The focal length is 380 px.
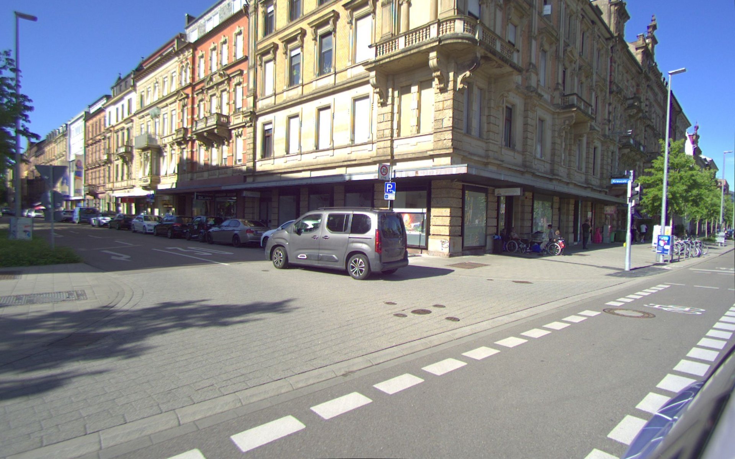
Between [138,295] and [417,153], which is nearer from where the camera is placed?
[138,295]

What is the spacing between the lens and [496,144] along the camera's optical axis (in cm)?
1797

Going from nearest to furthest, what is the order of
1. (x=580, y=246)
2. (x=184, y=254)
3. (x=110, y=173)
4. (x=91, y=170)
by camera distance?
1. (x=184, y=254)
2. (x=580, y=246)
3. (x=110, y=173)
4. (x=91, y=170)

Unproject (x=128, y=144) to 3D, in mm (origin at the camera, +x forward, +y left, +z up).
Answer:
(44748, 27587, 9152)

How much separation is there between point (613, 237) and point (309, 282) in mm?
31523

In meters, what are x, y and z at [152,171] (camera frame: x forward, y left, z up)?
(37.60, 20.79, 5.13)

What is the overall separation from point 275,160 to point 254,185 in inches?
104

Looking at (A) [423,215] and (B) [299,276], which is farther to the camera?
(A) [423,215]

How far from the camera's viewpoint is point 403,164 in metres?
17.4

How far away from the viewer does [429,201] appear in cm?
1623

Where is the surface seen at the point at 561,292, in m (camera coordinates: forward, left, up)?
(8.47, -4.43, -1.44)

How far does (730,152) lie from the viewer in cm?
3527

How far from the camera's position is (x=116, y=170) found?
48539 mm

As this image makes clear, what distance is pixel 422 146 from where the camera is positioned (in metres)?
16.8

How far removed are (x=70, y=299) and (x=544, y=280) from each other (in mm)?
11127

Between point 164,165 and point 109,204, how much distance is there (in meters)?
19.9

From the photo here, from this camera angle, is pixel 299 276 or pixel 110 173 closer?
pixel 299 276

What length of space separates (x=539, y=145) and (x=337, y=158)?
11.6 meters

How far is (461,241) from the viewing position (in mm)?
15995

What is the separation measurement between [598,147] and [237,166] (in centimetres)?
2822

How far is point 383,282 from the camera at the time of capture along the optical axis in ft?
30.2

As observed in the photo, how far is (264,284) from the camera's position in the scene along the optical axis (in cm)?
858

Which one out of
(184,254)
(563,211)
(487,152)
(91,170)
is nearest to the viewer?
(184,254)
